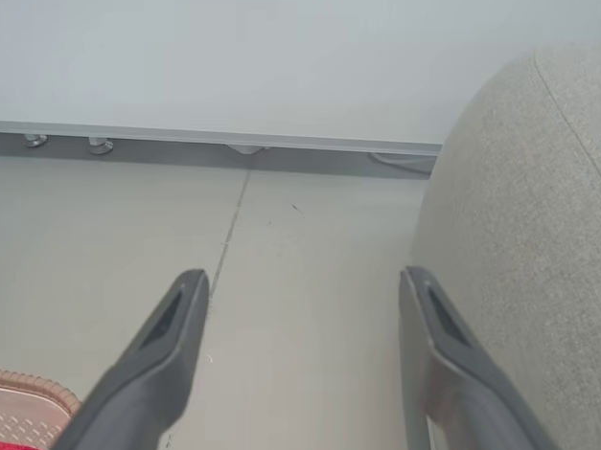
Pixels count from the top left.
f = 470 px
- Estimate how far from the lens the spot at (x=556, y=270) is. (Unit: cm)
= 21
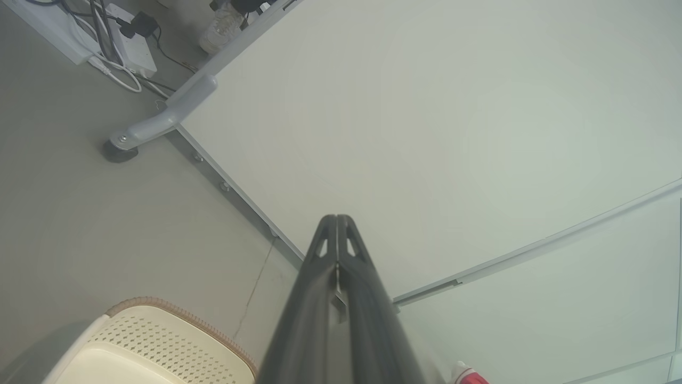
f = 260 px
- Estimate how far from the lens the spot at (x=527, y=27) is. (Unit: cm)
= 52
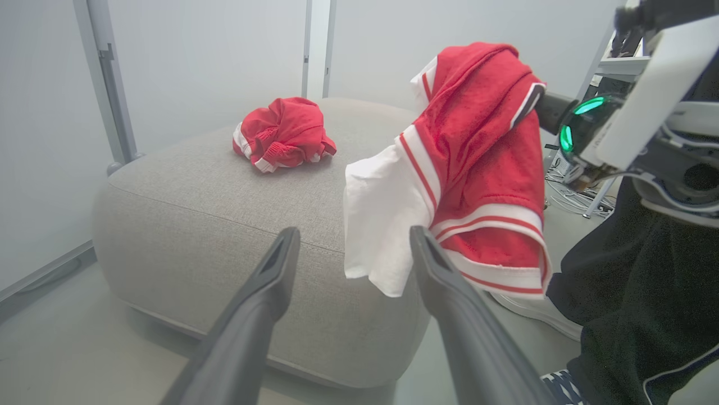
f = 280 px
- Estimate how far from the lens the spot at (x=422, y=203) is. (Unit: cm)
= 20
